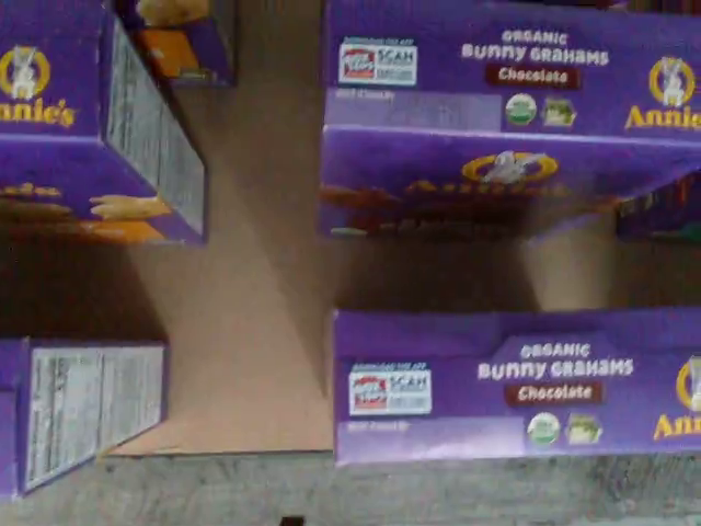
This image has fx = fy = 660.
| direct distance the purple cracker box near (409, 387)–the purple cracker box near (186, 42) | 0.24 metres |
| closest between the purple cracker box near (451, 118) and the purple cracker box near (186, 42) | The purple cracker box near (451, 118) |
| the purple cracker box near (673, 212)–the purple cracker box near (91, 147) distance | 0.30 metres |
